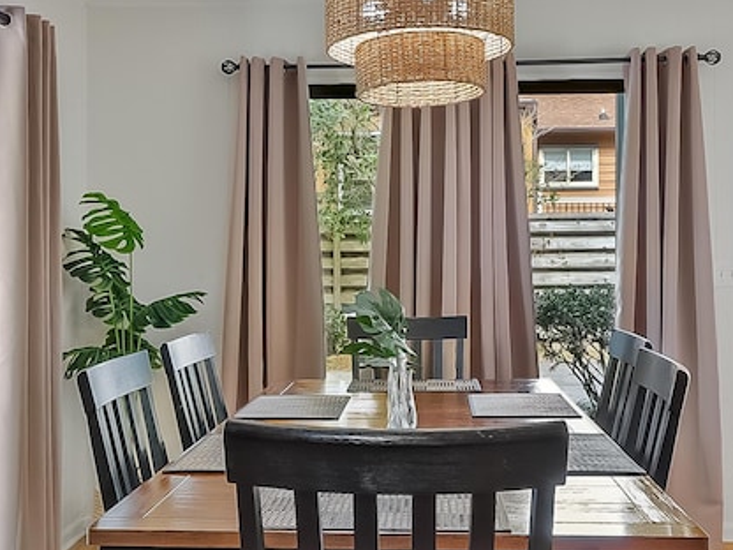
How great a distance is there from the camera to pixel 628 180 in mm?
3729

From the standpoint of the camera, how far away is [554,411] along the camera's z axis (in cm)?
244

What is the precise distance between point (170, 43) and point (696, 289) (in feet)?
8.74

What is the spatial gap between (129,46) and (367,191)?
1322 mm

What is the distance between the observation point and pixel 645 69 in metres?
3.75

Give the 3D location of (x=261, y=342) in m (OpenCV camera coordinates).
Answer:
(-0.47, 0.31, 3.82)

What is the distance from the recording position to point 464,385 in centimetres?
298

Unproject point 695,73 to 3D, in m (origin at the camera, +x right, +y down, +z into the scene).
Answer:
(1.44, -0.88, 3.72)

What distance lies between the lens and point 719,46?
3858 millimetres

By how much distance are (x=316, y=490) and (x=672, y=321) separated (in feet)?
9.70

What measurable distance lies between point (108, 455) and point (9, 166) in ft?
4.97

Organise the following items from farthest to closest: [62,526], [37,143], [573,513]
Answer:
[62,526]
[37,143]
[573,513]

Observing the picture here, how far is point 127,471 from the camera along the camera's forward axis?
193 centimetres

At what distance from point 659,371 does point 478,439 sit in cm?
111

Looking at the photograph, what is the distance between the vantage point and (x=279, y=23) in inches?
157

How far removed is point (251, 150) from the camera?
3.82 metres

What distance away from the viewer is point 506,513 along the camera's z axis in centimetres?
151

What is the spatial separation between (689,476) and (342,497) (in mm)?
2611

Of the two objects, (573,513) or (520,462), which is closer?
(520,462)

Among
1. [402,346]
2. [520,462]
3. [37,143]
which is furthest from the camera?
[37,143]

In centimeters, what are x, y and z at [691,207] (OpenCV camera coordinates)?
(142, -30, 372)

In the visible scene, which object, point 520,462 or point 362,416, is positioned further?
point 362,416
